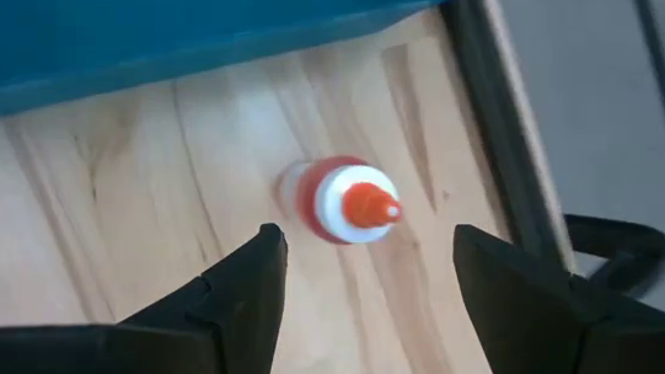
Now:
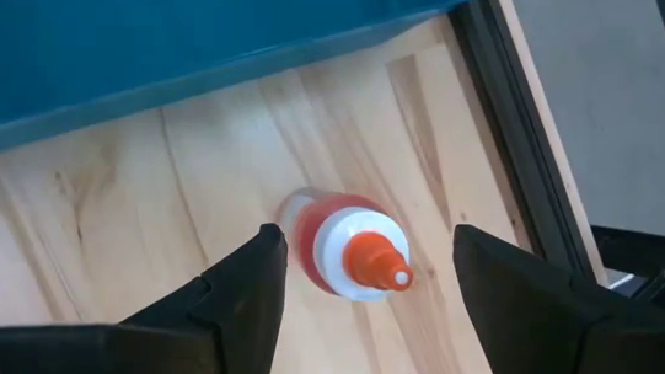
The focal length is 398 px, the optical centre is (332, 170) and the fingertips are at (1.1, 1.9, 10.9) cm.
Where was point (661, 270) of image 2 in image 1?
[620, 250]
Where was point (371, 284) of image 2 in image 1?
[367, 224]
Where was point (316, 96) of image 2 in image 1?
[316, 79]
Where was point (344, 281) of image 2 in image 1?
[342, 224]
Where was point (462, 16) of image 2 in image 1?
[452, 9]
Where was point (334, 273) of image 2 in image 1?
[333, 218]
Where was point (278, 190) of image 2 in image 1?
[278, 160]
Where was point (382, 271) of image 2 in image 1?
[376, 208]
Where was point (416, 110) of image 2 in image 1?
[406, 97]
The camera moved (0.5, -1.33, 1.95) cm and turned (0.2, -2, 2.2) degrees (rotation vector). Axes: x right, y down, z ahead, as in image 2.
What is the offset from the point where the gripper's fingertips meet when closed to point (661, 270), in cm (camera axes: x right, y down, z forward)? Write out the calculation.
Same point in image 1: (620, 250)
Lens distortion: small
Without the rotation = (620, 250) rotated by (-0.2, 2, -2.2) degrees = (645, 242)
Parallax in y = 242 - 270 = -28 px
Pixels from centre = 242 - 170 = 72 px
Depth = (focal length * move down - pixels from centre * move ahead) / parallax = (398 * (-1.33) - 72 * 1.95) / (-28) = (-529.34 - 140.4) / (-28) = -669.74 / (-28) = 23.9 cm
Right of the camera: about 20.1 cm
Down from the camera: about 6.1 cm
Offset = (right, down, depth) - fingertips = (20.1, 6.1, 23.9) - (1.1, 1.9, 10.9) = (19.0, 4.2, 13.0) cm
Between the fingers? no
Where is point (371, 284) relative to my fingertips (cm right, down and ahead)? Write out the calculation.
Same point in image 1: (367, 224)
Lens distortion: small
Without the rotation = (367, 224) rotated by (-0.2, 2, -2.2) degrees = (383, 224)
Parallax in y = 224 - 284 = -60 px
Pixels from centre = 224 - 170 = 54 px
Depth = (focal length * move down - pixels from centre * move ahead) / parallax = (398 * (-1.33) - 54 * 1.95) / (-60) = (-529.34 - 105.3) / (-60) = -634.64 / (-60) = 10.6 cm
Right of the camera = (x - centre x) * depth / focal length = (371 - 332) * 10.6 / 398 = 1.0 cm
Down from the camera = (y - centre y) * depth / focal length = (284 - 170) * 10.6 / 398 = 3.0 cm
Offset = (right, down, depth) - fingertips = (1.0, 3.0, 10.6) - (1.1, 1.9, 10.9) = (-0.1, 1.1, -0.3) cm
Between the fingers? maybe
